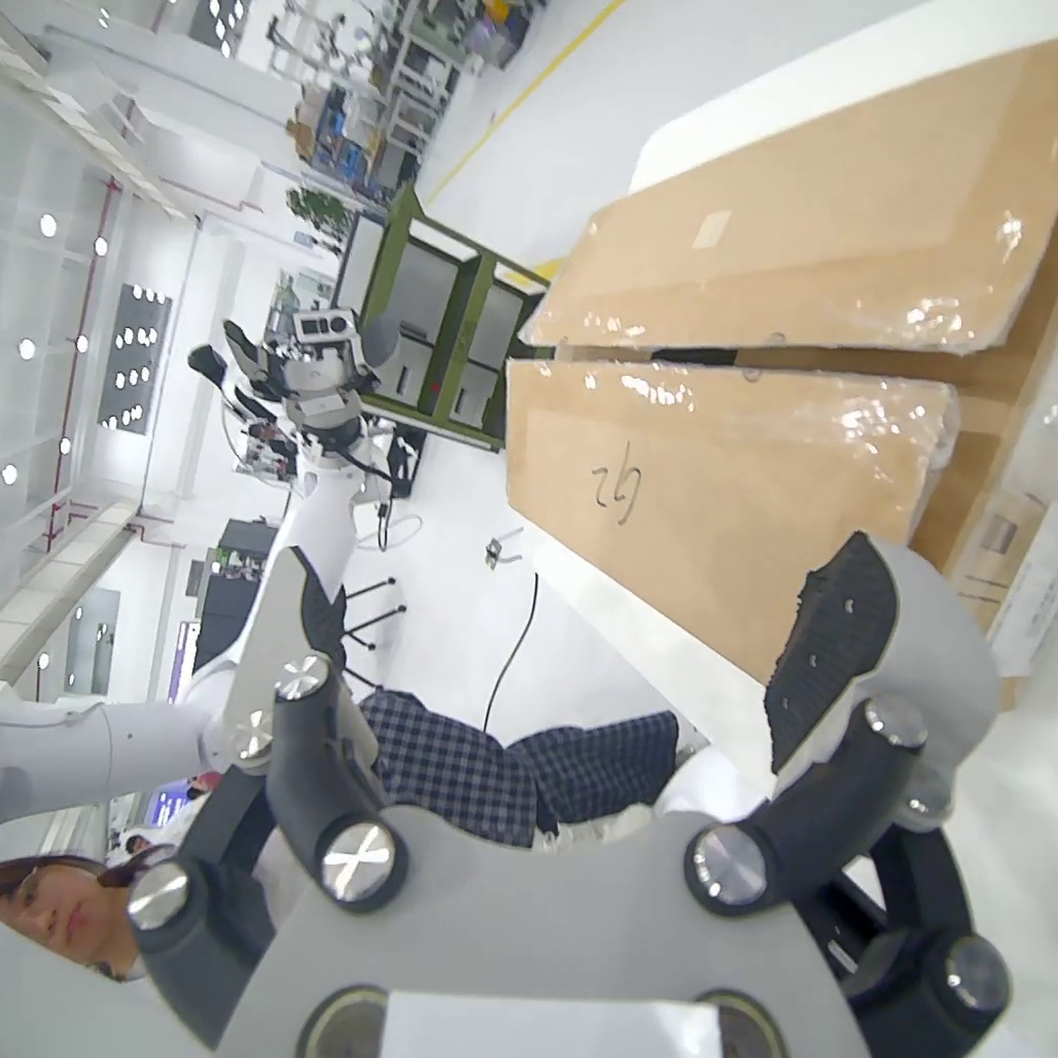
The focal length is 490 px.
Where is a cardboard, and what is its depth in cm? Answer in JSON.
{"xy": [699, 485], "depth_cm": 22.5}
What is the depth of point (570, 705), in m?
1.585
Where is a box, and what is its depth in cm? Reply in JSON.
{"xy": [950, 224], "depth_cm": 14.1}
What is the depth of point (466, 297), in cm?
173.0
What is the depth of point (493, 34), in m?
3.289
